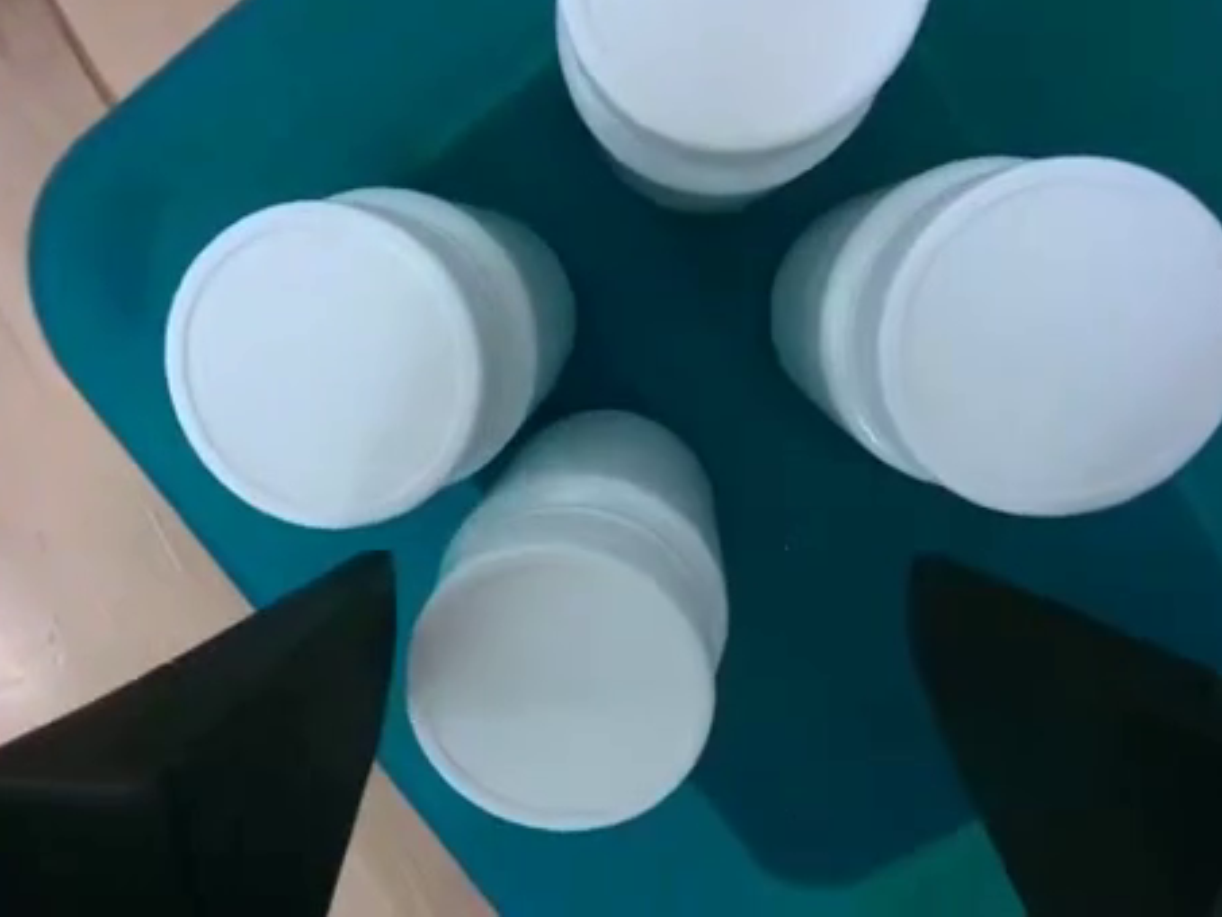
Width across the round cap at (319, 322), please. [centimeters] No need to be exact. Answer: 3
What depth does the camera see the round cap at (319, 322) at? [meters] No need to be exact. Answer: 0.09
